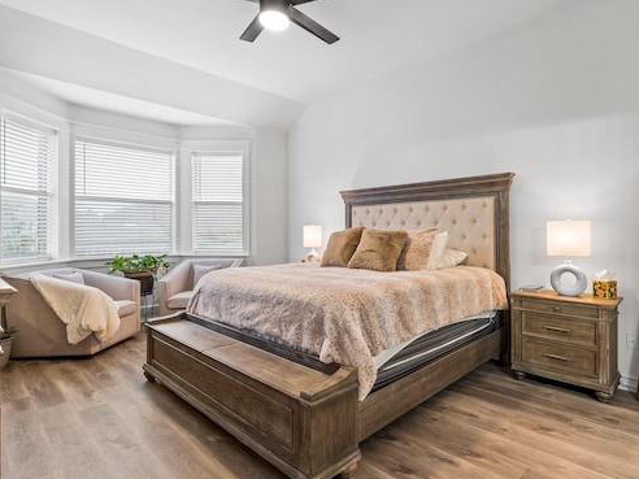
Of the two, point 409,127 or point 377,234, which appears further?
point 409,127

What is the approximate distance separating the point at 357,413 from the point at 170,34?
11.7 ft

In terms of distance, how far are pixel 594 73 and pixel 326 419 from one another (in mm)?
3268

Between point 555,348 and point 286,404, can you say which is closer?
point 286,404

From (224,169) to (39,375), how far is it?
11.5 feet

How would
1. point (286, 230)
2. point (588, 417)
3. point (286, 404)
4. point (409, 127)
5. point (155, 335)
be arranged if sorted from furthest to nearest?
1. point (286, 230)
2. point (409, 127)
3. point (155, 335)
4. point (588, 417)
5. point (286, 404)

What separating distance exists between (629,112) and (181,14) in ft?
12.1

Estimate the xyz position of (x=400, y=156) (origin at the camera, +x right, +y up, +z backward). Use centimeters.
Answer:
(96, 97, -415)

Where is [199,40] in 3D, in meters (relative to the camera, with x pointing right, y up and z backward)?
(-1.14, 1.92, -3.57)

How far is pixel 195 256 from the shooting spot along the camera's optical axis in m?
5.78

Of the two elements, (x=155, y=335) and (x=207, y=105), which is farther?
(x=207, y=105)

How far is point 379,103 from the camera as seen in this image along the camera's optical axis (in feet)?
14.2

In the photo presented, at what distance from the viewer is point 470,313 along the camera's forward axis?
2760 mm

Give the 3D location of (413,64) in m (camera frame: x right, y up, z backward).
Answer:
(1.05, 1.93, -3.90)

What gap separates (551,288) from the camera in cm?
304

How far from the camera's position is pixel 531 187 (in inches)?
124

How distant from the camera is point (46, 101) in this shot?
14.9ft

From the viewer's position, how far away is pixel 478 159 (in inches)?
137

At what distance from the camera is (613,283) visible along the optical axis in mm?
2586

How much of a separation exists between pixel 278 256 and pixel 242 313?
10.8ft

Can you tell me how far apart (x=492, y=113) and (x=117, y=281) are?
4.46 m

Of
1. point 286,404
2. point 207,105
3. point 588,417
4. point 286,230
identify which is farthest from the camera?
point 286,230

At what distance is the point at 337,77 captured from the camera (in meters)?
4.34
